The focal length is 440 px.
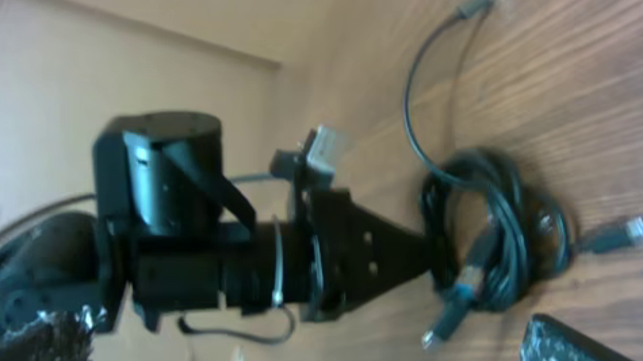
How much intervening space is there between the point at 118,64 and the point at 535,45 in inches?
38.93

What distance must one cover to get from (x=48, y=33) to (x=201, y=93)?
36.4 centimetres

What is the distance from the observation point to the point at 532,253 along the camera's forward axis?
0.253 metres

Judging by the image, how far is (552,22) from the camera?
10.71 inches

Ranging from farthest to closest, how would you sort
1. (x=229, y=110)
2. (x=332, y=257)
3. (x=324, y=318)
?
(x=229, y=110)
(x=324, y=318)
(x=332, y=257)

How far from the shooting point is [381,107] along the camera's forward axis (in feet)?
1.619

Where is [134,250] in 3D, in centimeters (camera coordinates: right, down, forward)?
(-10.9, 4.1, 25.4)

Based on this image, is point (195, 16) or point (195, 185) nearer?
point (195, 185)

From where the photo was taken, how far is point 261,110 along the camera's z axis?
1.142 metres

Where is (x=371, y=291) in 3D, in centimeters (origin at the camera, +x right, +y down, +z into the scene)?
(3.2, 7.0, 28.0)

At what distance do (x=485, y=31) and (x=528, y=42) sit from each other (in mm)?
53

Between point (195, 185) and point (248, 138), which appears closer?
point (195, 185)

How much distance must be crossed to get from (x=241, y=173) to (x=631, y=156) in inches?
37.38

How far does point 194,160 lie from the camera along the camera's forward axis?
23.0 cm

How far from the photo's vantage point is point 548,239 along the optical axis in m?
0.245

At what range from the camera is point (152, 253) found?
256 millimetres

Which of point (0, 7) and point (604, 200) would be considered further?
point (0, 7)

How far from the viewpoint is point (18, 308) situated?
23.0cm

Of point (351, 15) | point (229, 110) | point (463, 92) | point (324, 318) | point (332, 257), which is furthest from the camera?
point (229, 110)

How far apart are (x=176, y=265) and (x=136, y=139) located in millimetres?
79

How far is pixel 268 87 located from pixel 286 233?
0.929 m

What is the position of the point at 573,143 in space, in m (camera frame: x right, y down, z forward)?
(0.138, -0.020, 0.242)

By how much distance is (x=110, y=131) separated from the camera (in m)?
0.226
